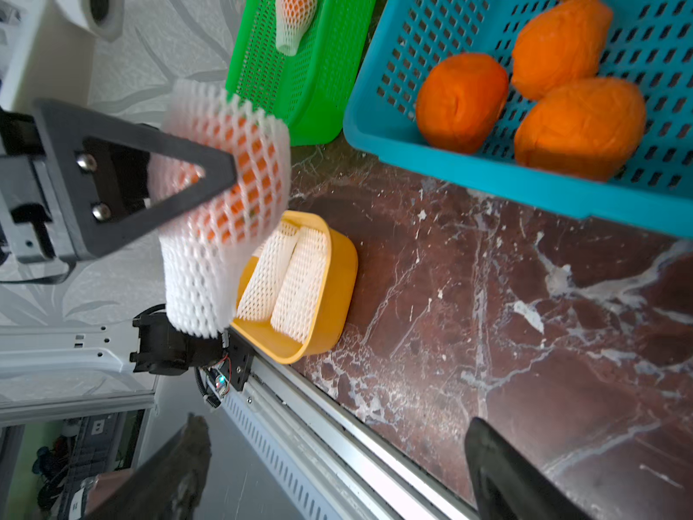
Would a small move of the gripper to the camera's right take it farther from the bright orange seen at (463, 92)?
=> no
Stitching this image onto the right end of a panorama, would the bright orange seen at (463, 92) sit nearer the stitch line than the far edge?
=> no
